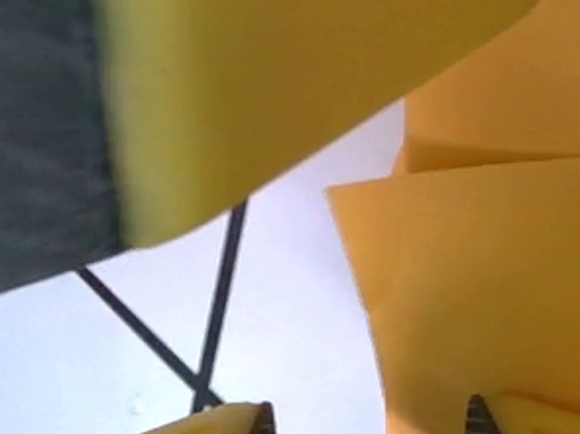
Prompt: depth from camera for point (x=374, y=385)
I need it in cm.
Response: ~11.8 centimeters.

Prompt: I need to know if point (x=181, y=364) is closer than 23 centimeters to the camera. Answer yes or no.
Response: Yes.

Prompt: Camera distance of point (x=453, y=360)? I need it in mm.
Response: ~99 millimeters.

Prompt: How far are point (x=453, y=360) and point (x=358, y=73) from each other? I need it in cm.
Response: ~5.7 centimeters.

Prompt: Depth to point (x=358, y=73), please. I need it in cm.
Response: ~5.3 centimeters.

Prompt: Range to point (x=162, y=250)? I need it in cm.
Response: ~15.5 centimeters.

